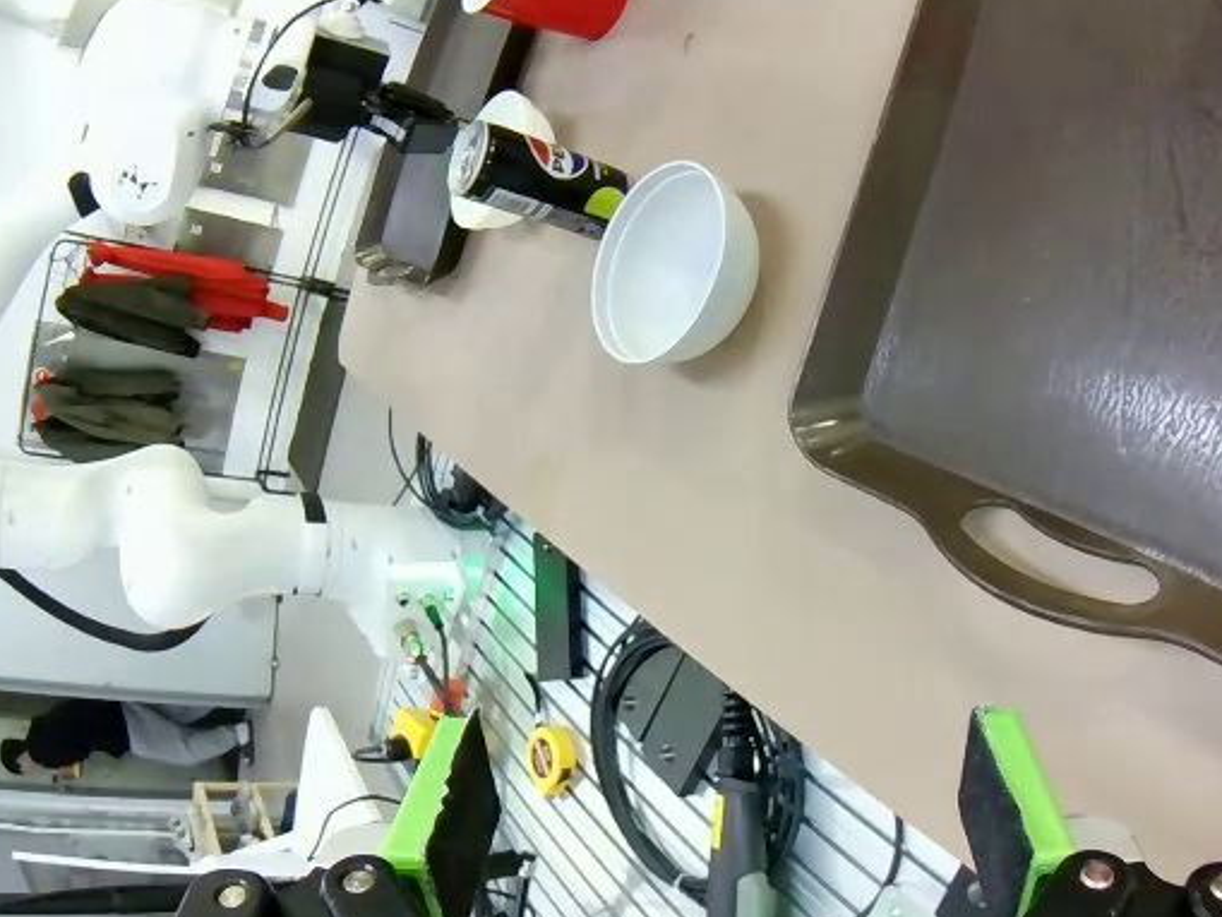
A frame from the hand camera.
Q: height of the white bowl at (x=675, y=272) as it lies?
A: About 1.9 inches.
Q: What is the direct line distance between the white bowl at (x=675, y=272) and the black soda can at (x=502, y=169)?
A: About 5.0 inches.
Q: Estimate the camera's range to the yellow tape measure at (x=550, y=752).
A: About 31.7 inches.
